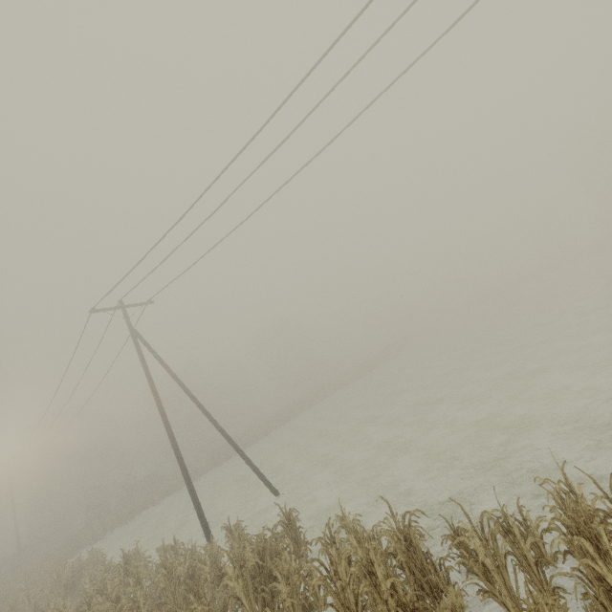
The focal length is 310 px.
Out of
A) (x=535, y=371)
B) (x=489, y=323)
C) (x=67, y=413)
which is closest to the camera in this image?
(x=535, y=371)

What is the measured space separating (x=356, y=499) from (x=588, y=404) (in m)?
8.92

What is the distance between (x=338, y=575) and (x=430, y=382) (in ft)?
69.4

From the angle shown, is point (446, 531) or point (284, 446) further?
point (284, 446)

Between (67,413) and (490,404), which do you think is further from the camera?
(67,413)

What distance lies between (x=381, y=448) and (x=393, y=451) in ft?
4.36

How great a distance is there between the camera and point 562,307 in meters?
25.9

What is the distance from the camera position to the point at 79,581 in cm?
1622

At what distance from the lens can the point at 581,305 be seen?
23438mm

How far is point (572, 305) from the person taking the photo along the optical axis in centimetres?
2488

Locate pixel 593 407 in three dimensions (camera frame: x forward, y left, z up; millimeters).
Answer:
(9992, -9383, -3326)

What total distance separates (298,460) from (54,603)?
1384 cm

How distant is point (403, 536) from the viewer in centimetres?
622

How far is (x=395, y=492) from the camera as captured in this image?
1113 cm

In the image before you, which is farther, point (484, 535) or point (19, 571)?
point (19, 571)

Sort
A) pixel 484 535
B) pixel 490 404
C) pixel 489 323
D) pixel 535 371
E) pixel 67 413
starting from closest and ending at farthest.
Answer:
pixel 484 535 → pixel 490 404 → pixel 535 371 → pixel 489 323 → pixel 67 413

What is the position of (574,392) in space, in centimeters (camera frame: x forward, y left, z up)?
(1159, -1016, -328)
